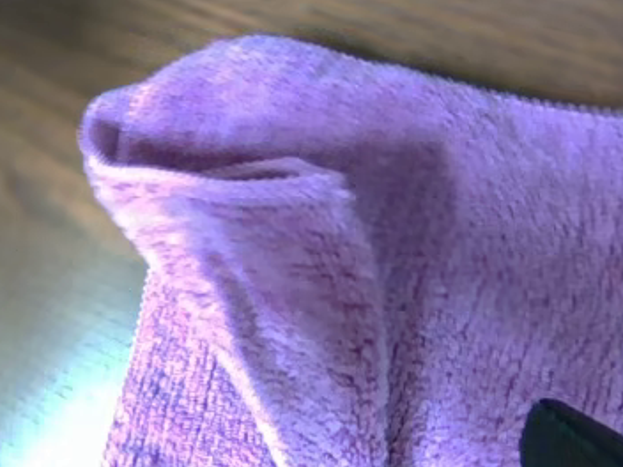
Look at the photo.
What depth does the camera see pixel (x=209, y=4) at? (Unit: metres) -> 0.194
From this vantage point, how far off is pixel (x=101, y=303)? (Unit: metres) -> 0.185
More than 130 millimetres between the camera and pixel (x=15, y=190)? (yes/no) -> yes
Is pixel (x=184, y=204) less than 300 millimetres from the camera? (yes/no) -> yes
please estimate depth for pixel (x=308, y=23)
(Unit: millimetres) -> 190
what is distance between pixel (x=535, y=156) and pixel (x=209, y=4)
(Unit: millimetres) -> 115
